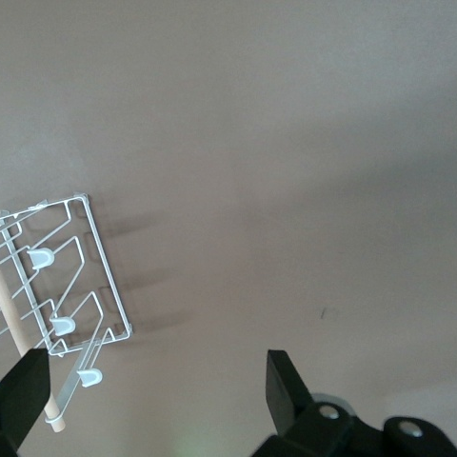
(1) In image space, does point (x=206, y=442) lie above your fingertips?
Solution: No.
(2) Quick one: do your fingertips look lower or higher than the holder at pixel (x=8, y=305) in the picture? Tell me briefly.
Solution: In the picture, the fingertips appear lower than the holder at pixel (x=8, y=305).
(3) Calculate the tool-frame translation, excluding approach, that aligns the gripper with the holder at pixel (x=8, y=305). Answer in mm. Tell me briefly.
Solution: Go 168 millimetres to the left and 31 millimetres down.
